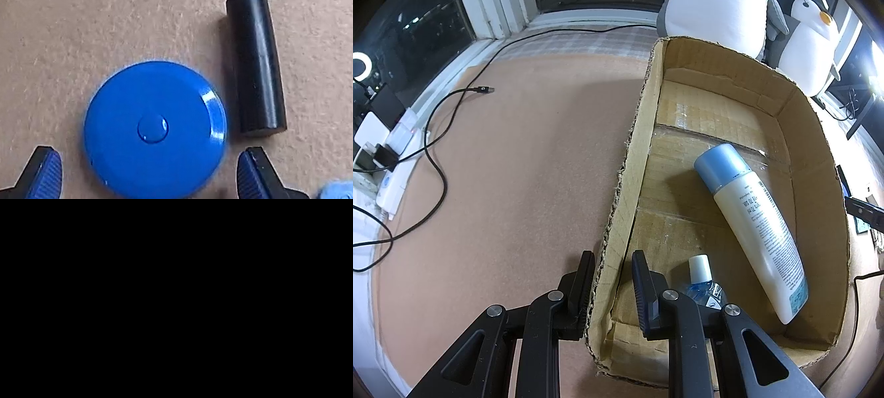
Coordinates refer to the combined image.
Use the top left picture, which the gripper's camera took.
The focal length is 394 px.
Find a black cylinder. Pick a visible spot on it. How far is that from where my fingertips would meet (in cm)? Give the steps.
Where the fingertips would meet: at (151, 161), depth ~ 12.9 cm
Black cylinder: at (254, 72), depth ~ 13.1 cm
Ahead = object depth - fingertip depth = 13.1 - 12.9 = 0.2 cm
Right of the fingertips ~ 3.5 cm
Down from the fingertips ~ -3.0 cm
Straight-line distance = sqrt(ahead**2 + right**2 + down**2) = sqrt(0.2**2 + 3.5**2 + (-3.0)**2) = 4.6 cm
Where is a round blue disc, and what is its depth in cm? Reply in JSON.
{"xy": [154, 131], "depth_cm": 12.9}
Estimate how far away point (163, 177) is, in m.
0.124
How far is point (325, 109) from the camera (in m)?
0.135
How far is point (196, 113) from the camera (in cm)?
13.0
